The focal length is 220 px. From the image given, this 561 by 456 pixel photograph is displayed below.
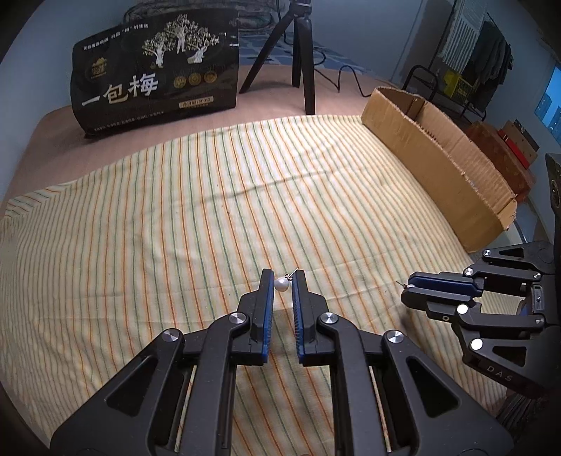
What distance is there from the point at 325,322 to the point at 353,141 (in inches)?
9.37

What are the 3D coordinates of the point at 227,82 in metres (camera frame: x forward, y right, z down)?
(0.231, -0.069, -0.178)

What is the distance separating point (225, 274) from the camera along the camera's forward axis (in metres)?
0.140

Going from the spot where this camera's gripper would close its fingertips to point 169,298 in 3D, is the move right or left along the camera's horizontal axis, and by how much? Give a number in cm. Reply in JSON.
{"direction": "left", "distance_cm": 7.3}

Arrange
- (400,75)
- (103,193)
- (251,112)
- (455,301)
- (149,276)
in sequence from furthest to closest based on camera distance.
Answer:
(400,75) > (251,112) > (103,193) > (149,276) > (455,301)

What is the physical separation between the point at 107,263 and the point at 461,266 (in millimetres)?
336

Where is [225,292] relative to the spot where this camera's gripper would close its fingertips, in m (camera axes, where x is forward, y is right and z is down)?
(0.003, -0.036, 0.012)

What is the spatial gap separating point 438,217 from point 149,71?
0.387 metres

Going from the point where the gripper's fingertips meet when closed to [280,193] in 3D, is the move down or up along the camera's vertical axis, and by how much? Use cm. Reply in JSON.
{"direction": "up", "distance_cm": 5.9}

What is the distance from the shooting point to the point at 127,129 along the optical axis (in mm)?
213

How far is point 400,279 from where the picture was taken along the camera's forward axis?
15.6 centimetres

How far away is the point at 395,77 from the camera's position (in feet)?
5.131

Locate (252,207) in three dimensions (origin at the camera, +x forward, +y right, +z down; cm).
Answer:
(17.3, -2.3, -1.1)

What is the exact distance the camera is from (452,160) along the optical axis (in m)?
0.169

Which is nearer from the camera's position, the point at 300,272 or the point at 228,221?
the point at 300,272

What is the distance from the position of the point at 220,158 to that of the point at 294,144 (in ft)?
0.270

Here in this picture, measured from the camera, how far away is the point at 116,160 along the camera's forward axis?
0.596ft

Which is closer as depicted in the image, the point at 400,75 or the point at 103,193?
the point at 103,193

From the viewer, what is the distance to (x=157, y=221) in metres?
0.152

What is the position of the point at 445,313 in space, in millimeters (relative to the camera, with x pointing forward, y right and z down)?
(96, 102, 57)

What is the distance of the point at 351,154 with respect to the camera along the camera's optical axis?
0.236 m

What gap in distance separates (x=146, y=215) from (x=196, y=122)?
0.481 ft

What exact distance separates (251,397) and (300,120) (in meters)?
0.287

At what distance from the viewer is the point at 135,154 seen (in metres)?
0.186

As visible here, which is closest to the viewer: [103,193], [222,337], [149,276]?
[222,337]

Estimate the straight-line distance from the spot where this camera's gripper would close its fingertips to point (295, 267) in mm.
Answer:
22

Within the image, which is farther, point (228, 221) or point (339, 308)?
point (228, 221)
